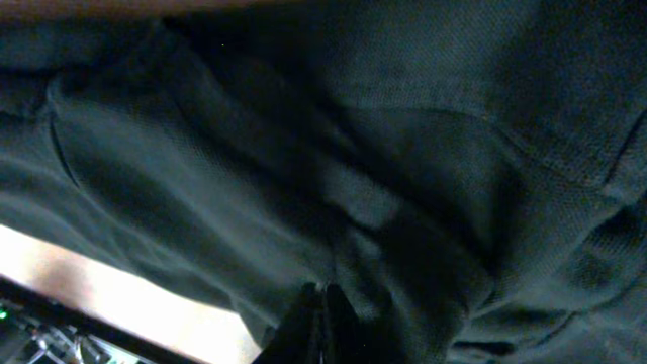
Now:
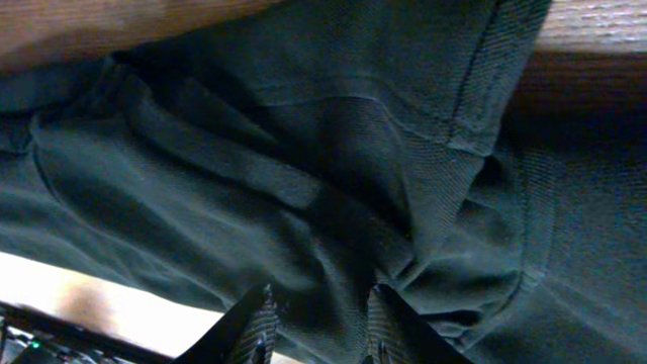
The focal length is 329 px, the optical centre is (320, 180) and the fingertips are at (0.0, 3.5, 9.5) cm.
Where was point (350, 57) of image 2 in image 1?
[465, 63]
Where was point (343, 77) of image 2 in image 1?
[449, 87]
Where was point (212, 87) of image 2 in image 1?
[287, 75]
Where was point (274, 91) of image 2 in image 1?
[359, 89]
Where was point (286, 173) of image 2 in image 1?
[363, 184]
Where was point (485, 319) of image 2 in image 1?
[519, 351]
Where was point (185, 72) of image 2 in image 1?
[244, 50]
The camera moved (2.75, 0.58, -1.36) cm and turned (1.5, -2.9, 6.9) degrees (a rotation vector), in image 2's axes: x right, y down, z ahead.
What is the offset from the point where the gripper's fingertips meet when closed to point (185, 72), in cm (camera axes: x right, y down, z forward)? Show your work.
Same point in image 1: (244, 50)
Lens distortion: small
Corrected for the turn = (244, 50) rotated by (-1.5, 2.9, -6.9) degrees = (248, 70)
Parallax in x = 248 - 185 = 63 px
Pixels from centre = 248 - 320 = -72 px
Depth = (focal length × move right - pixels from centre × move ahead) / parallax = (329 × 2.75 - (-72) × (-1.36)) / 63 = (904.75 - 97.92) / 63 = 806.83 / 63 = 12.8 cm
Right of the camera = (x - centre x) × depth / focal length = (185 - 320) × 12.8 / 329 = -5.3 cm
Down from the camera = (y - centre y) × depth / focal length = (72 - 180) × 12.8 / 329 = -4.2 cm
From the fingertips = (right, down, depth) - fingertips = (-5.3, -4.2, 12.8) - (0.0, 3.5, 9.5) = (-5.3, -7.7, 3.3) cm
Is that point where the fingertips would close? no
